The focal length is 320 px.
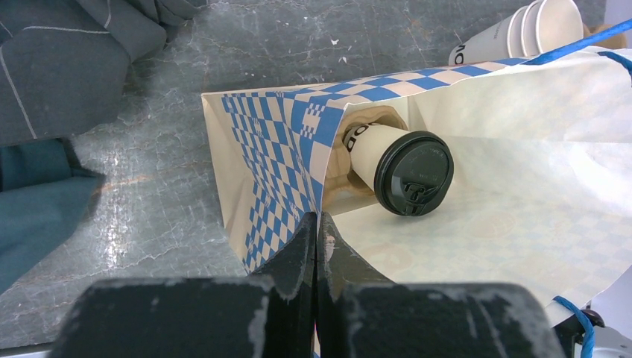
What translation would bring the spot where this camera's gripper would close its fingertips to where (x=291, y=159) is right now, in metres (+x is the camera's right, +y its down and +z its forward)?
(-0.013, -0.028, 0.009)

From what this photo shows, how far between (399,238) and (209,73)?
0.27 m

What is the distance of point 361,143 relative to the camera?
0.35m

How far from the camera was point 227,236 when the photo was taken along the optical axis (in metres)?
0.37

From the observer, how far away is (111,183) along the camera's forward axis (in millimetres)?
324

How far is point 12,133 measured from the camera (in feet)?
0.72

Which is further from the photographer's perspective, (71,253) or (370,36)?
(370,36)

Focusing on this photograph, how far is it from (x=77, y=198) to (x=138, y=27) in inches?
6.09

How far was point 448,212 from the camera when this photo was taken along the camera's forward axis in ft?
1.10

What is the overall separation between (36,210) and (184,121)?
15.2cm

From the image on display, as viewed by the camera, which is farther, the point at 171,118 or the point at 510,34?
the point at 510,34

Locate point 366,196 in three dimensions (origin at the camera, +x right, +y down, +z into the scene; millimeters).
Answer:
(54, 20, 385)

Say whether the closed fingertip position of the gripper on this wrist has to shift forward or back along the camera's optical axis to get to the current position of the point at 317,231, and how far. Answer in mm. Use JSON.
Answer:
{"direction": "back", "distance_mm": 28}

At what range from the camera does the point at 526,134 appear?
285 millimetres

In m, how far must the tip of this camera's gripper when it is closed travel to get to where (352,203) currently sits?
0.23

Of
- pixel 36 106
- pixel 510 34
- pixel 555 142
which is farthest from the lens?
pixel 510 34

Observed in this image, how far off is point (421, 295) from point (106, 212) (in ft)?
1.22

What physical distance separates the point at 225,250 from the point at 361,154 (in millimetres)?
192

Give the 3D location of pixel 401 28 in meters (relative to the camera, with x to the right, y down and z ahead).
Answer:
(0.113, -0.214, 0.452)

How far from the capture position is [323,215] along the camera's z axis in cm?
13.7

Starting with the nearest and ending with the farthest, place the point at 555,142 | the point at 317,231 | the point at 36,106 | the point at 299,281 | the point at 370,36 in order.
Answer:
the point at 299,281 < the point at 317,231 < the point at 36,106 < the point at 555,142 < the point at 370,36

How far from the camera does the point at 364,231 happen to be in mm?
332

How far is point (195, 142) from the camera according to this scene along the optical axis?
0.35m

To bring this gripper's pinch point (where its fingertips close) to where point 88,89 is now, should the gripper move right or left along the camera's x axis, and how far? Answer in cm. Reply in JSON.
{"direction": "left", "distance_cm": 17.0}

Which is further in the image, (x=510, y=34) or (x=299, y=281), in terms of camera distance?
(x=510, y=34)

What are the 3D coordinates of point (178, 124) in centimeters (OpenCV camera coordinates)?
(-15.4, -6.0, 34.6)

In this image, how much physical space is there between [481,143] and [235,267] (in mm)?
306
